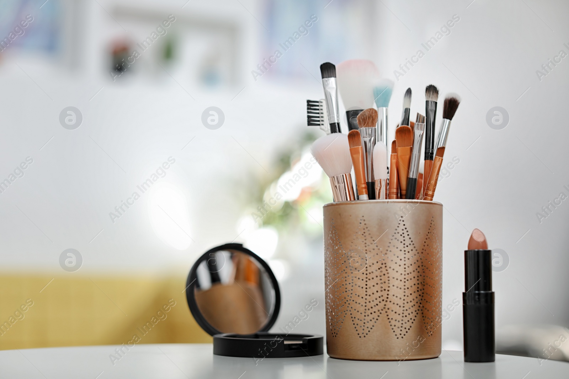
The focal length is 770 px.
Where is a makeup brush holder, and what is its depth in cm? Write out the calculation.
Location: (383, 279)
Edges: (383, 359), (384, 200)
Span in the image = sqrt((384 - 383)^2 + (359 - 200)^2) = 159 px
Physical span ≈ 10.0 cm
Distance from the camera = focal length * physical span / span in the image = 770 * 10.0 / 159 = 48.4 cm
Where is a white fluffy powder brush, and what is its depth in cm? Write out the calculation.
Location: (335, 164)
Edges: (326, 135), (347, 200)
Span in the image = sqrt((347 - 326)^2 + (200 - 135)^2) = 68 px
Physical span ≈ 4.5 cm
Distance from the camera = focal length * physical span / span in the image = 770 * 4.5 / 68 = 51.0 cm
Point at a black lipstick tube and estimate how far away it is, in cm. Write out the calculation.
Location: (478, 307)
Edges: (477, 250), (479, 361)
Span in the image = sqrt((479 - 477)^2 + (361 - 250)^2) = 111 px
Physical span ≈ 6.8 cm
Distance from the camera = focal length * physical span / span in the image = 770 * 6.8 / 111 = 47.2 cm
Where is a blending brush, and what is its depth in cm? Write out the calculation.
Location: (429, 127)
Edges: (424, 191), (431, 84)
Span in the image = sqrt((431 - 424)^2 + (191 - 84)^2) = 107 px
Physical span ≈ 7.1 cm
Distance from the camera = focal length * physical span / span in the image = 770 * 7.1 / 107 = 51.1 cm
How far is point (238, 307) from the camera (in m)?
0.666
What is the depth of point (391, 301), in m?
0.479
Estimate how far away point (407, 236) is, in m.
0.486
